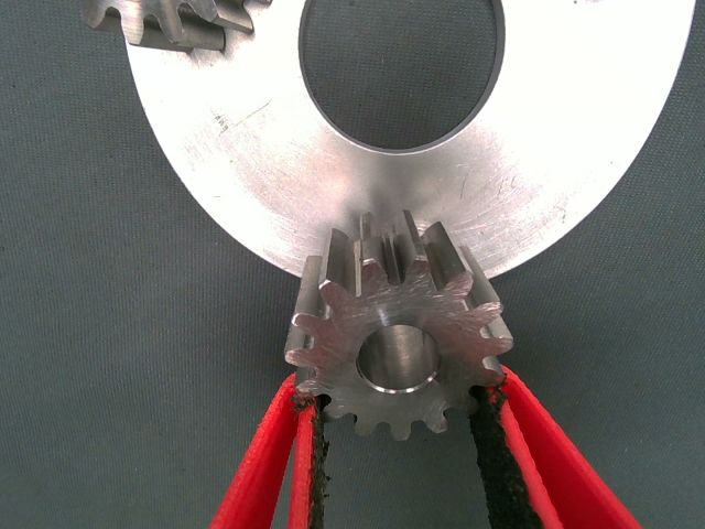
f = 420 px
estimated 3D distance, the spot at pixel (x=366, y=304) to the spot at pixel (x=299, y=387) = 2 cm
lens-to-spot at pixel (x=413, y=349) distance = 8 cm
camera-nearest of the spot at pixel (x=603, y=34) and the spot at pixel (x=366, y=304) = the spot at pixel (x=366, y=304)
